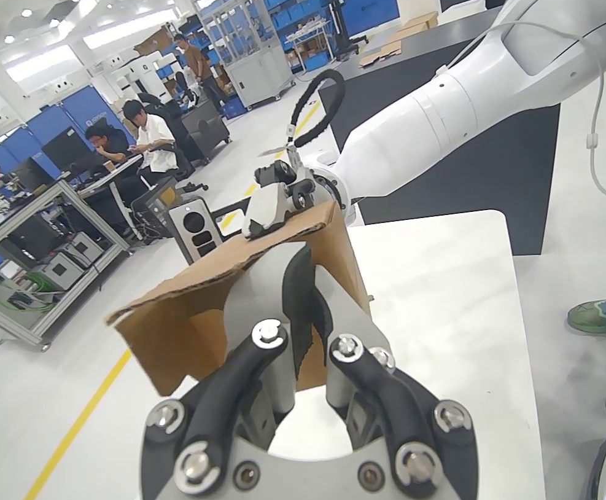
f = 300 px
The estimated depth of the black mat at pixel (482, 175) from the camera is 110 cm.
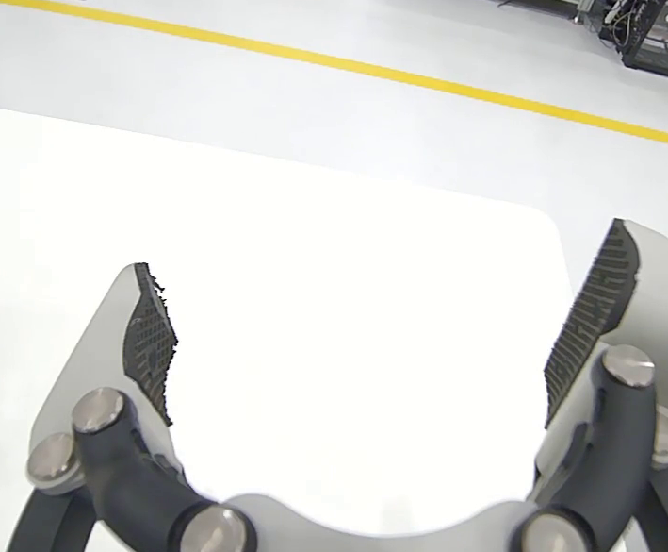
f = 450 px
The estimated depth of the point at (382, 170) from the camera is 149 cm.
